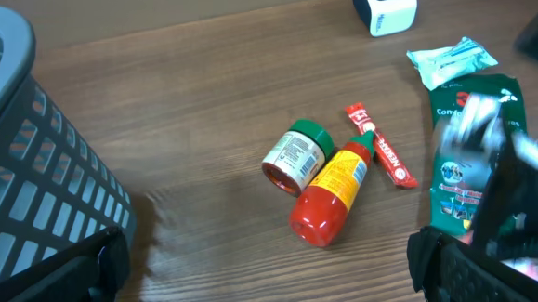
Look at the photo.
To extend this photo's scene beyond the gripper, continuing away from the green cap at 363,139, should I add canvas on the right or left edge?
Answer: left
Suppose a hand presses on the camera-view left side of the green lid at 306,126 and shoves it sideways; will the green lid go toward the gripper or away from the gripper?
Answer: away from the gripper
